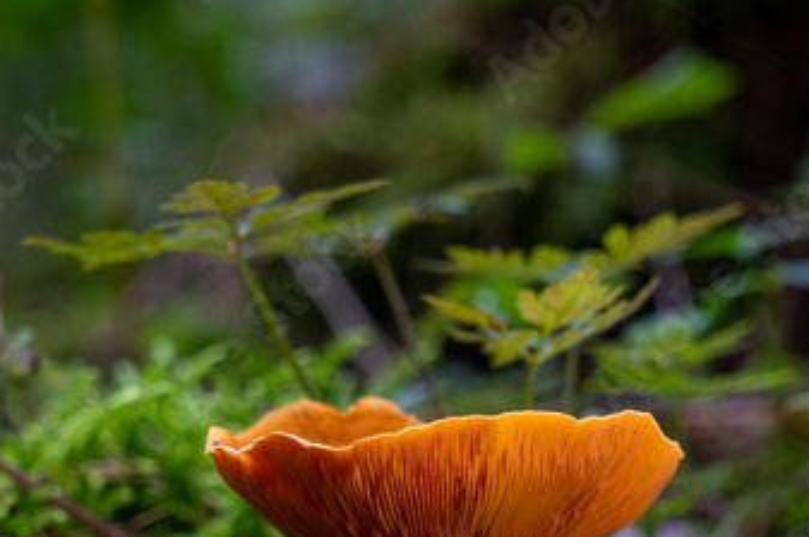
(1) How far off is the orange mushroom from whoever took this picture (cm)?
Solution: About 11.1 centimeters.
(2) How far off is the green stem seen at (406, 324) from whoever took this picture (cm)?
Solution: About 16.1 centimeters.
